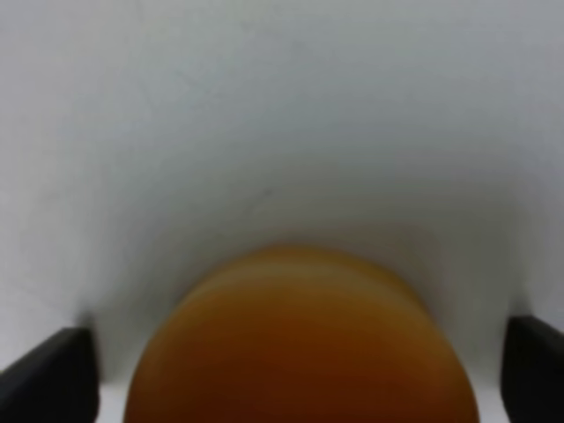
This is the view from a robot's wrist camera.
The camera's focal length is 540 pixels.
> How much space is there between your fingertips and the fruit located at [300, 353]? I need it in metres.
0.032m
